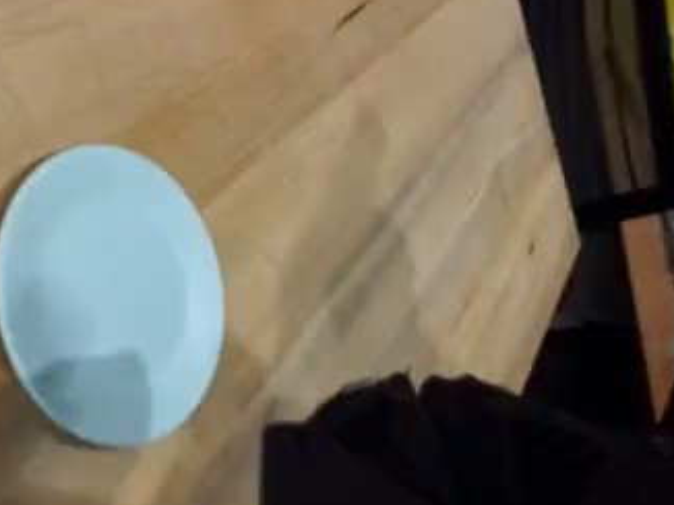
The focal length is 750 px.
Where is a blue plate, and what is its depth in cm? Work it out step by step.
Location: (106, 294)
Edges: (107, 147), (107, 446)
Size in the image = 446 - 147 = 299 px
Physical size ~ 11.3 cm
Distance from the camera = focal length * physical size / size in the image = 750 * 11.3 / 299 = 28.3 cm
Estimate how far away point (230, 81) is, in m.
0.366
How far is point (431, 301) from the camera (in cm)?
52.2
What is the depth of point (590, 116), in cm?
117.9
